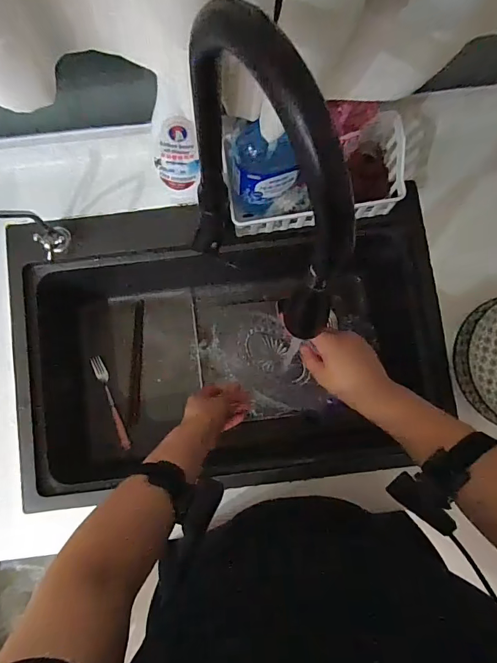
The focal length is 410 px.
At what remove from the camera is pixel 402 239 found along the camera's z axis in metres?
0.710

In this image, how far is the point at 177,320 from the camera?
0.838 metres

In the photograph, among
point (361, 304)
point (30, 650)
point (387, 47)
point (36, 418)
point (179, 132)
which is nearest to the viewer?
point (30, 650)

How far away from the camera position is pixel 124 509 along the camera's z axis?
408mm

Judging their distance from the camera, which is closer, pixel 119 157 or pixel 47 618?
pixel 47 618

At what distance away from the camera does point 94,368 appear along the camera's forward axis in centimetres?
79.8

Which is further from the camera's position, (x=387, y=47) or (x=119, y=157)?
(x=119, y=157)

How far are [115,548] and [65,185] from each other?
1.888ft

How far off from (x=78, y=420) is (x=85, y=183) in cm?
43.5

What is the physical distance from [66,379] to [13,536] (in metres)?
0.292

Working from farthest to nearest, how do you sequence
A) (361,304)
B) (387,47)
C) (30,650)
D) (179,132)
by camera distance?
1. (361,304)
2. (179,132)
3. (387,47)
4. (30,650)

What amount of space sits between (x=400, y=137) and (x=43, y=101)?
1.588ft

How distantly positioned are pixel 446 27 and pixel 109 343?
27.38 inches

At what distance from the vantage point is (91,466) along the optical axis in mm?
754

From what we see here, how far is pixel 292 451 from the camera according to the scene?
68.4 centimetres

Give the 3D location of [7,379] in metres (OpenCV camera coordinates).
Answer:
(-0.385, 0.077, 0.625)

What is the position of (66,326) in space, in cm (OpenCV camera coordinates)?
(-35.9, -0.9, 78.1)

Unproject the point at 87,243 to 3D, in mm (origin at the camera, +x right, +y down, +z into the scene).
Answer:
(-276, -149, 688)

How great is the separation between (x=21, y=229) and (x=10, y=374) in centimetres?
25.0

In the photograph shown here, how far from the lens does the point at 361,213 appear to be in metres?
0.667

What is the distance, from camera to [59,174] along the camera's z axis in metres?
0.678

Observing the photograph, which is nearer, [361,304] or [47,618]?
[47,618]

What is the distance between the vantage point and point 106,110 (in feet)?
2.501
